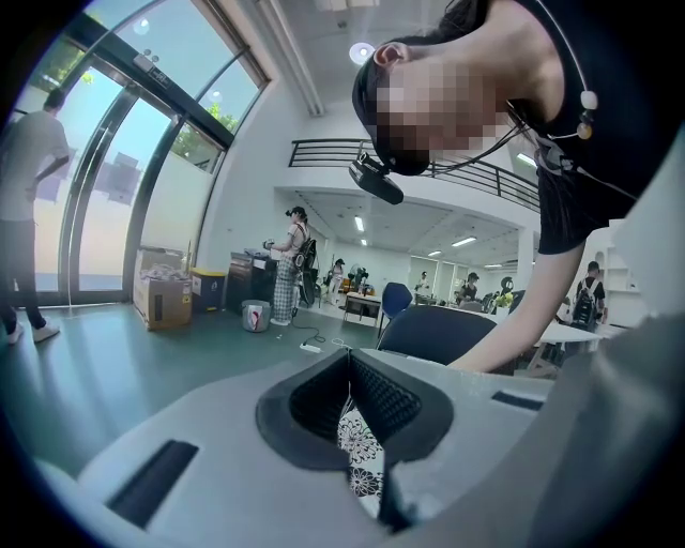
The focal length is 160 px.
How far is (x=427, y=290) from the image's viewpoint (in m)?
5.34

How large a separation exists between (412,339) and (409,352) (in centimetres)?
4.4

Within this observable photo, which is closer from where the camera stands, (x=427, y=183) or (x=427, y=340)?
(x=427, y=340)

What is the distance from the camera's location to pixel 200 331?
4.021ft

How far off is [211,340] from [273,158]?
3180mm

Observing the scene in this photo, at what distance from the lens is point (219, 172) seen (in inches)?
74.37

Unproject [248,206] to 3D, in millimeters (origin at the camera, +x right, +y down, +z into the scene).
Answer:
(-1640, -1113, 2434)

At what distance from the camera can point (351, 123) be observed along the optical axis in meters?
2.87

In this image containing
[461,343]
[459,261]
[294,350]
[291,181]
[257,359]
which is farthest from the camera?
[459,261]

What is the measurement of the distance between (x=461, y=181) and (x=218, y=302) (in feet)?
14.80

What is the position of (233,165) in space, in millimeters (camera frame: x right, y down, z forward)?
(-1673, -1599, 1907)

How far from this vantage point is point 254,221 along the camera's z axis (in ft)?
8.66

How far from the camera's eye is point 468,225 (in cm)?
326.0

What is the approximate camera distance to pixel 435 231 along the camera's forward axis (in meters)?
4.15

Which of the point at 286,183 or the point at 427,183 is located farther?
the point at 286,183

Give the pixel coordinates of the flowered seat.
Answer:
[362,454]

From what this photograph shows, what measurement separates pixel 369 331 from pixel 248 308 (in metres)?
1.72

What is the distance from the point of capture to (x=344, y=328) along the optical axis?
2366 millimetres
